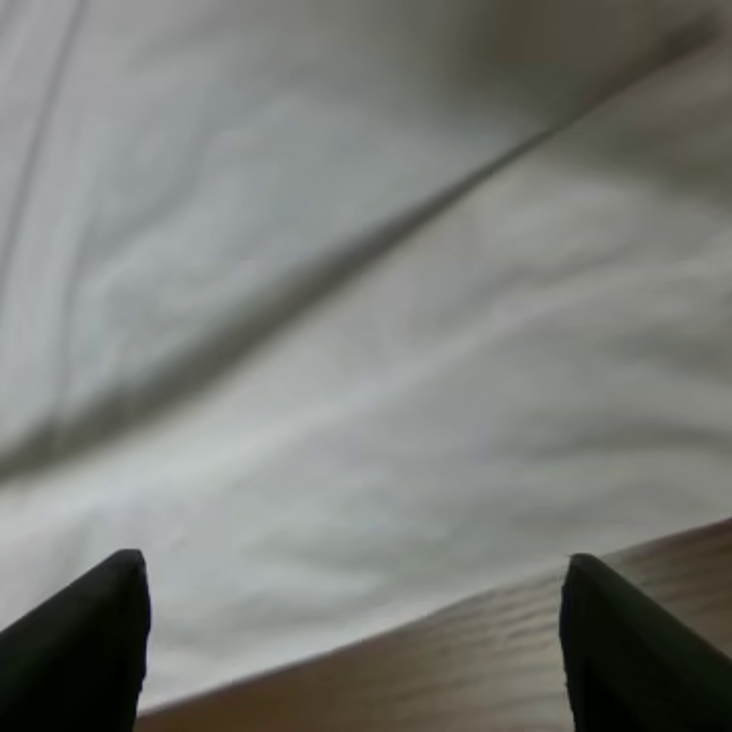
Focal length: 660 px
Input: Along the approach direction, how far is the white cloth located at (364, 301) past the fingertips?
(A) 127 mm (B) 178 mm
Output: A
